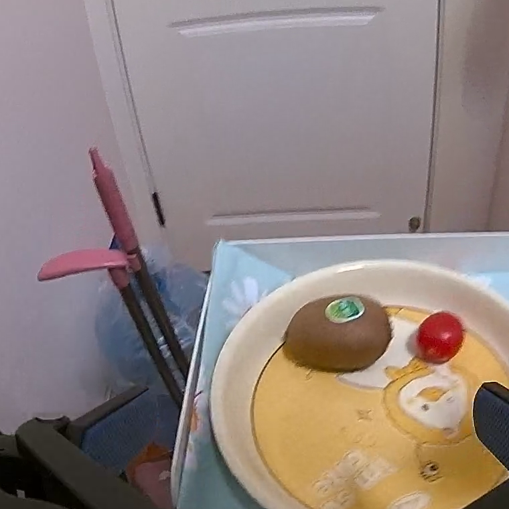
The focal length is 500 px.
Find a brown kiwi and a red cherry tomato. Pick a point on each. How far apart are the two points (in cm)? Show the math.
Brown kiwi: pixel (339, 335), depth ≈ 29.1 cm
Red cherry tomato: pixel (441, 338), depth ≈ 29.9 cm
Offset across the image ≈ 6.3 cm
Depth offset = 29.9 - 29.1 = 0.8 cm
Straight-line distance = √(offset across the image² + depth offset²) = √(6.3² + 0.8²) = 6.4 cm
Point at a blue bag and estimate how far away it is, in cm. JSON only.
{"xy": [118, 334], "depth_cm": 89.8}
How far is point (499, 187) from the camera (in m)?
1.285
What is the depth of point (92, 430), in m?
0.103
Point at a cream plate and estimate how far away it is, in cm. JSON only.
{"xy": [369, 271], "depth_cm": 34.1}
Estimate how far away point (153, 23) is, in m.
1.020
